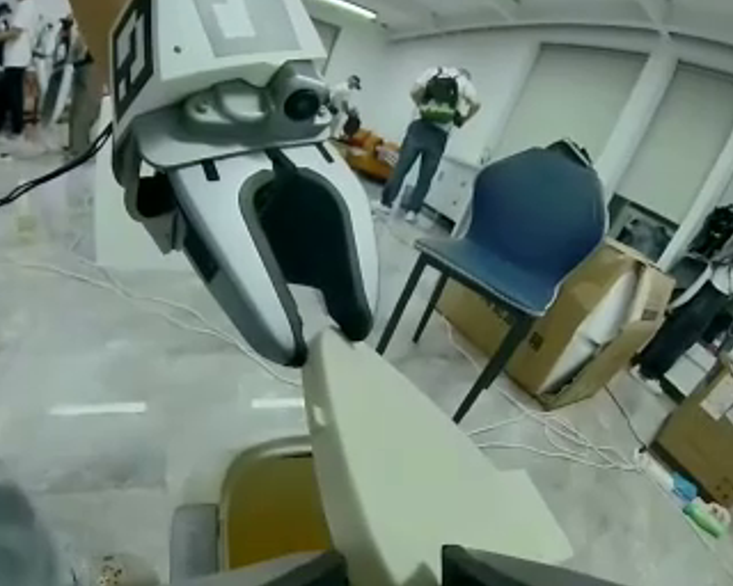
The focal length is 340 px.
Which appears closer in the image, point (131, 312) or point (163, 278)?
point (131, 312)

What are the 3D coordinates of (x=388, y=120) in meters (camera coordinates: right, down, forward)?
(0.363, -3.244, 6.443)

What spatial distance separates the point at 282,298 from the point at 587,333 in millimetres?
1250

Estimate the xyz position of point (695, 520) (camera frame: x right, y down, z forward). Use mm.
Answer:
(1392, 872, 872)

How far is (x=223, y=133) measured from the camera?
0.519 feet

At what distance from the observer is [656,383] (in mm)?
2024

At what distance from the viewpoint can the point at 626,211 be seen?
2.90 m

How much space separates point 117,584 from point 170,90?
612 millimetres

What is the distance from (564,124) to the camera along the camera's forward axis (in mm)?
3499

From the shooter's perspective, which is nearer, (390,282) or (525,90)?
(390,282)

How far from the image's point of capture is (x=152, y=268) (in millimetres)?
1298

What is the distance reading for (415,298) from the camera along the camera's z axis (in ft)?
5.93

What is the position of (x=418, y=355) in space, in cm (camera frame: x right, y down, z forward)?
(20.0, 24.0, 131.8)

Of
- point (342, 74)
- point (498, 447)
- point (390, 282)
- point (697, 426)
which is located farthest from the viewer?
point (342, 74)

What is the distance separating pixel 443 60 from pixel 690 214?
4450mm

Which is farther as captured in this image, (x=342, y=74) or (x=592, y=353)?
(x=342, y=74)

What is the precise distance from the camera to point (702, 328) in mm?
1785

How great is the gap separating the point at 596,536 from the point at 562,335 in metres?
0.72

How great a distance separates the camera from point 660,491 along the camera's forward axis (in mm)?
998

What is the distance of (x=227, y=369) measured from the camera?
93.5cm

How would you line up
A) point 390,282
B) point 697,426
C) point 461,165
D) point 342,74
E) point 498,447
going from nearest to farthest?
point 498,447
point 697,426
point 390,282
point 461,165
point 342,74

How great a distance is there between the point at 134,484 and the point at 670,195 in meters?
3.91

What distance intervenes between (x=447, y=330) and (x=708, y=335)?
2246 mm
